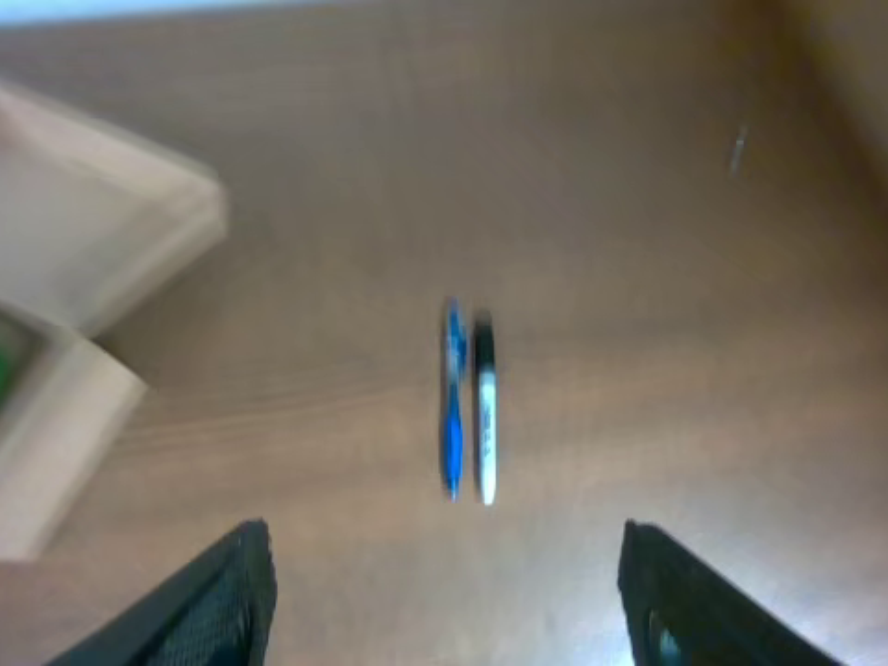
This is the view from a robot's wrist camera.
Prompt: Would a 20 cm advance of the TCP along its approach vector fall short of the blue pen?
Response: yes

